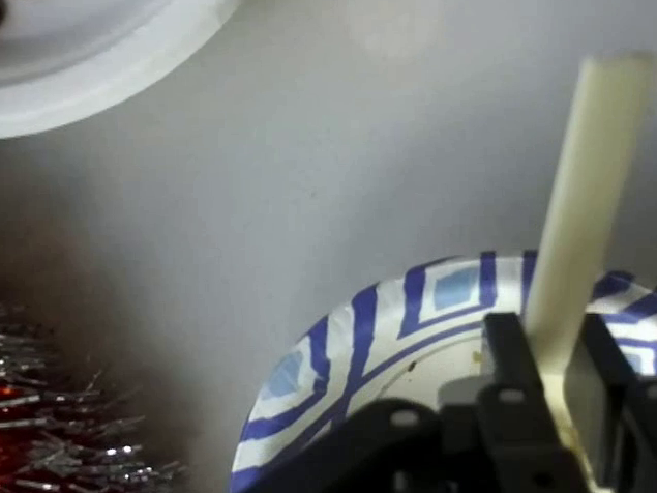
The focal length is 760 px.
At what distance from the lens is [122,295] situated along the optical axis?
24.3 cm

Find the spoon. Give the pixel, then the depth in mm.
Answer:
(596,157), 125 mm

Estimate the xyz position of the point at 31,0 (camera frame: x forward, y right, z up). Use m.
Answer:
(0.240, -0.087, 0.073)

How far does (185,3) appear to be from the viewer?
0.213 metres

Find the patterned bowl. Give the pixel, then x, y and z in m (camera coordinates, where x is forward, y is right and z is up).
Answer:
(363, 346), at (0.186, 0.009, -0.025)

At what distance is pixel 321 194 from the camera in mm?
227

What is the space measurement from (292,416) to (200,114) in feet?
0.318

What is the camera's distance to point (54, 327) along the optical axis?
248 mm

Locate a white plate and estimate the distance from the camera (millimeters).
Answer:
(33, 103), 222 millimeters

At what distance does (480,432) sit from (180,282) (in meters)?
0.141

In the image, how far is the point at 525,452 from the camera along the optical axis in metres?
0.101

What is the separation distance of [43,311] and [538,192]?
157mm

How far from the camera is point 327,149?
225 mm

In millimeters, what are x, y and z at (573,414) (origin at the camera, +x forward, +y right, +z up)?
(159, 53, -37)

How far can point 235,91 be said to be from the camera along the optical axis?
0.759 ft

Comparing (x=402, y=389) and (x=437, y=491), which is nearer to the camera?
(x=437, y=491)

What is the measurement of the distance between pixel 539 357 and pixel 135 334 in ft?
0.447

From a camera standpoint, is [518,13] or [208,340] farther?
[208,340]

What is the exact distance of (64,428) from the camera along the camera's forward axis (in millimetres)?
231

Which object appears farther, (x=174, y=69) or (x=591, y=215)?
(x=174, y=69)
